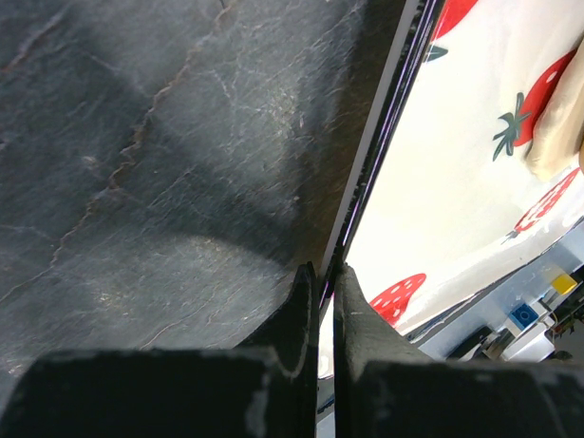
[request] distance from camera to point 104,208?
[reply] Roughly 9.1 cm.
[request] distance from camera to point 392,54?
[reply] Roughly 8.9 cm.
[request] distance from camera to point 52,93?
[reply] Roughly 7.0 cm.
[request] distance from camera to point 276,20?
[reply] Roughly 7.9 cm.
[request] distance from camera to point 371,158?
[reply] Roughly 10.4 cm.
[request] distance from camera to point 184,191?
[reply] Roughly 9.9 cm.
